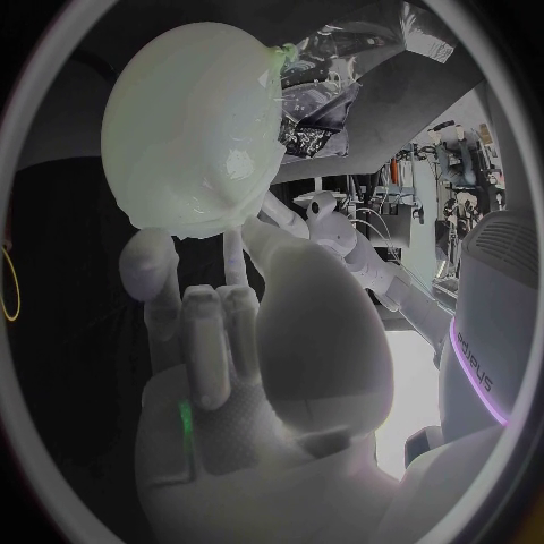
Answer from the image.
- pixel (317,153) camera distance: 36.5 cm
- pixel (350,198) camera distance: 121.4 cm
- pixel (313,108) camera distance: 19.0 cm
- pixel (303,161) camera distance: 44.3 cm
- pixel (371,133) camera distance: 24.7 cm
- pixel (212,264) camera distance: 95.9 cm
